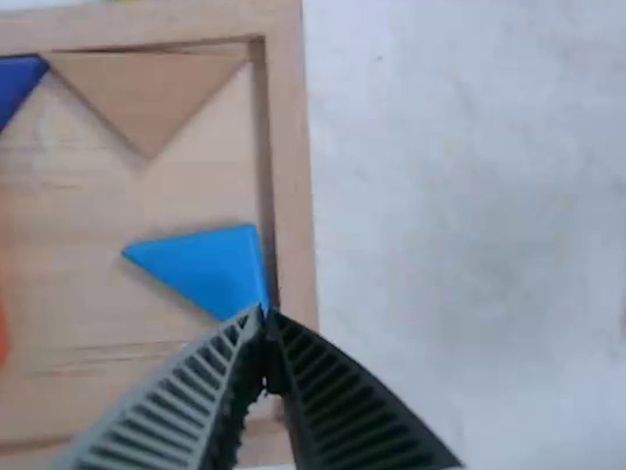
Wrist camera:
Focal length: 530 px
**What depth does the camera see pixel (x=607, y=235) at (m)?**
0.146m

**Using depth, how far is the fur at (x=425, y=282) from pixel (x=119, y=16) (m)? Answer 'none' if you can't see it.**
none

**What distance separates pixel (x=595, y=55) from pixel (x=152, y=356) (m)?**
0.136m

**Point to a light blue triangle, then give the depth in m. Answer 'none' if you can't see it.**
(x=208, y=269), 0.133m

